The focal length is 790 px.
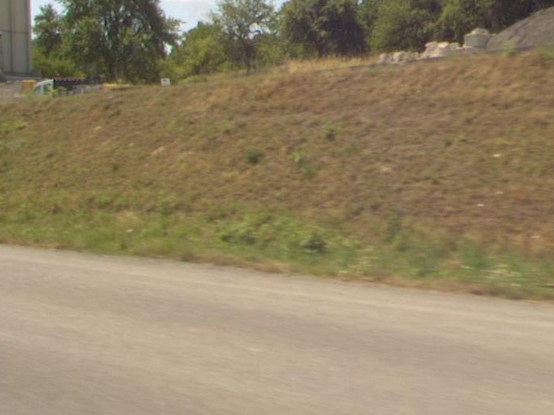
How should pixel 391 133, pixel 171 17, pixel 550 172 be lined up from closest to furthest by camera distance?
pixel 550 172 → pixel 391 133 → pixel 171 17

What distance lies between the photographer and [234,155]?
16.6 meters

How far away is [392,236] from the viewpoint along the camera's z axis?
11.9m

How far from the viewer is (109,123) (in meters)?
20.6

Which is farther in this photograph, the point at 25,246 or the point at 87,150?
the point at 87,150

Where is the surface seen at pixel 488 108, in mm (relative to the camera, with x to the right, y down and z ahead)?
(4019, -1792, 14462)

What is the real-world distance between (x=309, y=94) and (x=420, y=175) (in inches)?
202

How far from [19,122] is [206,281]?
1556 cm

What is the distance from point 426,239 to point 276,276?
3053 millimetres

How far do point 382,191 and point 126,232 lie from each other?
425 centimetres

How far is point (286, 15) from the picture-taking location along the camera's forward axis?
228 ft

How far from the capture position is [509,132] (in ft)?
44.4

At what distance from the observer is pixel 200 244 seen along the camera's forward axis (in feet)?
38.7

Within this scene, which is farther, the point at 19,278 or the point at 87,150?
the point at 87,150

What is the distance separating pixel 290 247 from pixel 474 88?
5.80 meters

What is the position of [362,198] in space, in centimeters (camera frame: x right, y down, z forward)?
(149, -15, 1349)

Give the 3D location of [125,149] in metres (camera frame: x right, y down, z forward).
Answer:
(-3.46, -1.32, 18.86)

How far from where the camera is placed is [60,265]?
10.3 meters

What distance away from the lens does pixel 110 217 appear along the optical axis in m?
15.9

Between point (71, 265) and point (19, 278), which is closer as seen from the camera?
point (19, 278)

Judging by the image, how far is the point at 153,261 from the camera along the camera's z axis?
430 inches

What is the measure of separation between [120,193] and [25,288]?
27.0 feet

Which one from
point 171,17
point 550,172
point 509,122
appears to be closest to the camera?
point 550,172
